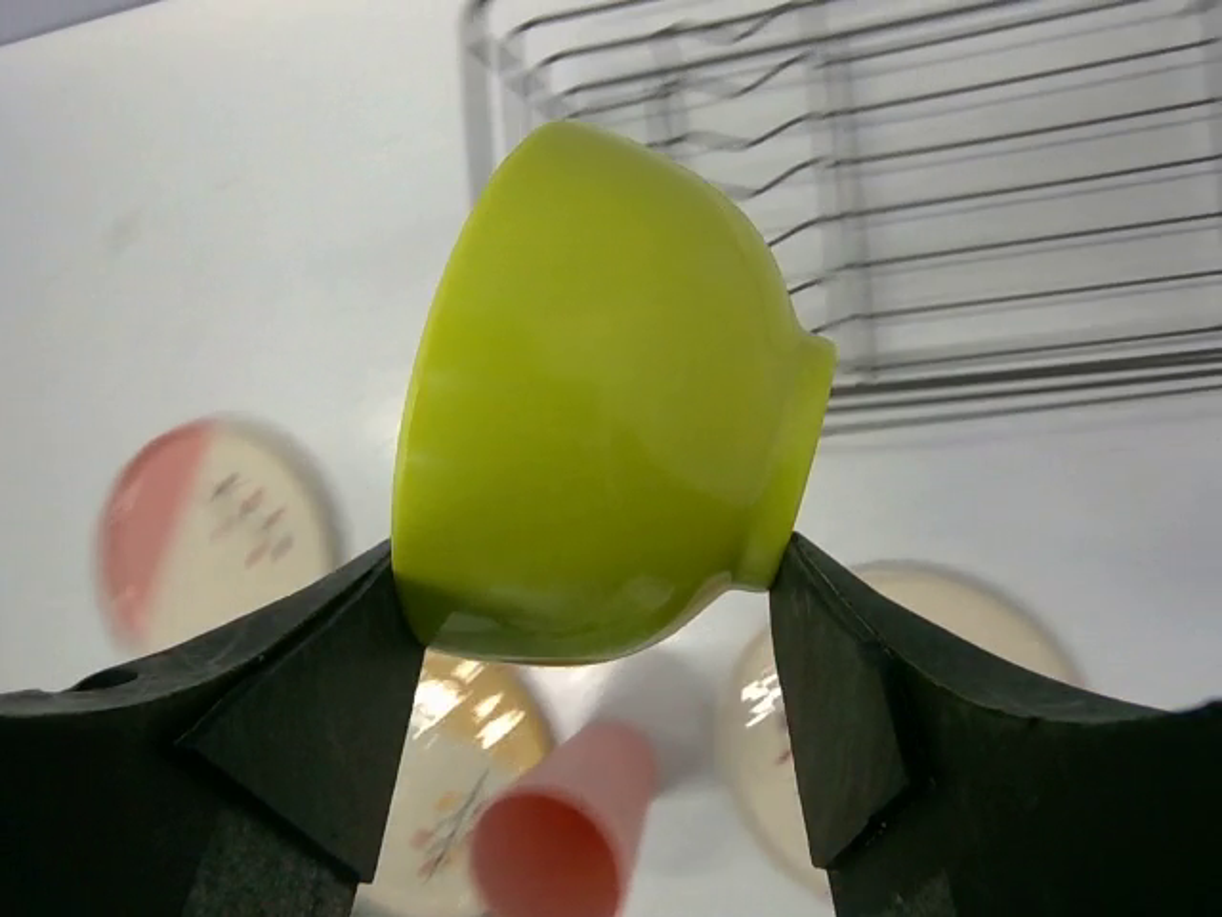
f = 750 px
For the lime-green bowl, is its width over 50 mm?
yep
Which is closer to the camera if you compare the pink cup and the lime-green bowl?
the lime-green bowl
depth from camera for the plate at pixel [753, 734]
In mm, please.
469 mm
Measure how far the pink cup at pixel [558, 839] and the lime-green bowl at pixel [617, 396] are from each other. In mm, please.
404 mm
